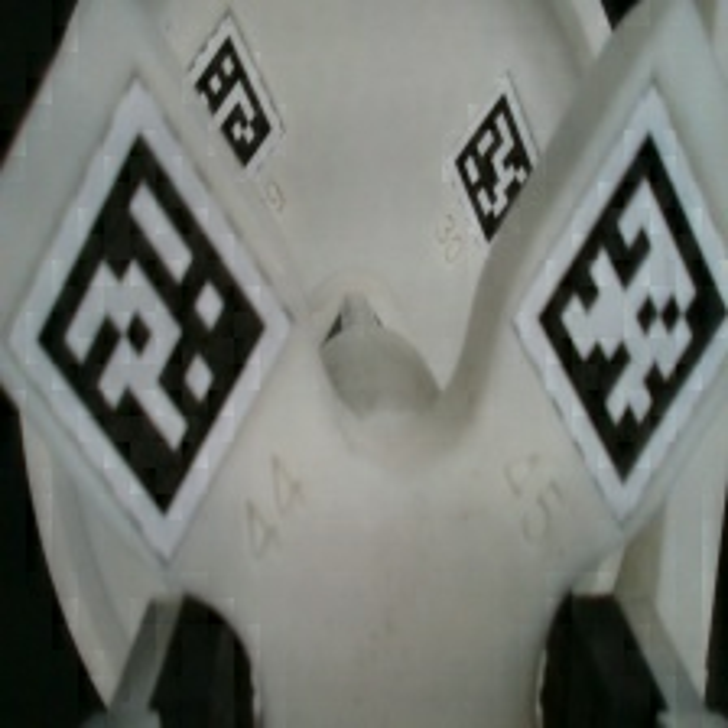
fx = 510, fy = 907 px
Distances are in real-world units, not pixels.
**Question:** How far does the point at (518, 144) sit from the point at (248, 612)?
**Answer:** 13.9 cm

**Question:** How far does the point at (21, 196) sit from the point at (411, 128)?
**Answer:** 13.0 cm

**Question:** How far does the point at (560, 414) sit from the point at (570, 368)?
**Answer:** 0.3 cm

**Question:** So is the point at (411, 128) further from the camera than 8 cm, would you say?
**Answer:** yes

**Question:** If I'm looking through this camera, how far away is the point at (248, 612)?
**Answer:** 6.0 cm

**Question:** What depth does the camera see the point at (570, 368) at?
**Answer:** 6.0 cm

